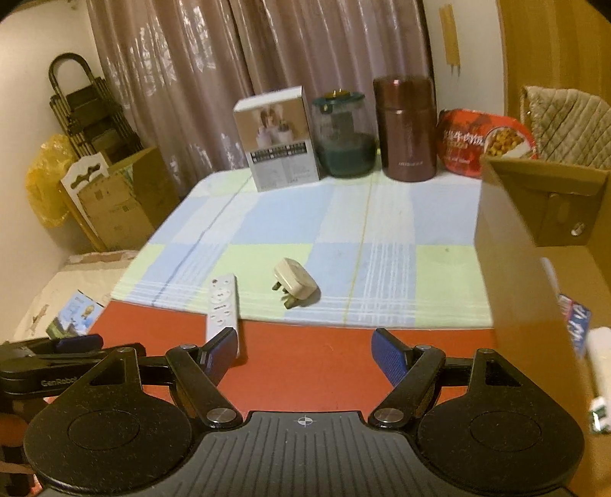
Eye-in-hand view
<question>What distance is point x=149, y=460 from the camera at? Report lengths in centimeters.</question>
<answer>3.9 cm from the camera.</answer>
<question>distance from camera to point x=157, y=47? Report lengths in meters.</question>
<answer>The depth is 1.101 m.</answer>
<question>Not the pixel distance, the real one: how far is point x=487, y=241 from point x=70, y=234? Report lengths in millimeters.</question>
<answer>About 1844 mm.</answer>
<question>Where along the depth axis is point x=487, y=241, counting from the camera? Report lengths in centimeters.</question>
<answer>Roughly 27.5 cm from the viewpoint.</answer>
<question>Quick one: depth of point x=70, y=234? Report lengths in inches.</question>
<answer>That's 49.0 in.</answer>
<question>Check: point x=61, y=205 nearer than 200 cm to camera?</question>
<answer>Yes</answer>
